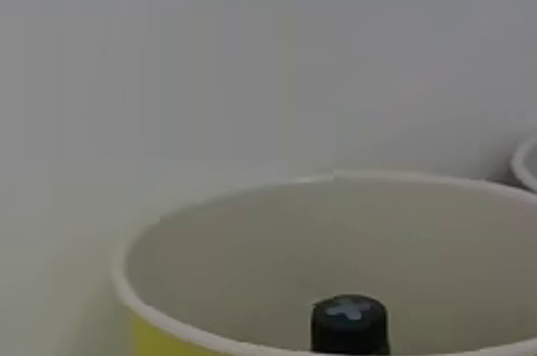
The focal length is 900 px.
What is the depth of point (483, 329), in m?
0.44
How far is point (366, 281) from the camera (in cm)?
48.0
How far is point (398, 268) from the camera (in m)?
0.47
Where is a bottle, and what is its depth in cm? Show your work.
Location: (334, 322)
Endpoints: (311, 325), (387, 325)
Span in the image = 387 - 311 = 76 px
Real span ≈ 3.3 cm
Distance from the camera = focal length × real span / span in the image = 900 × 3.3 / 76 = 39.1 cm
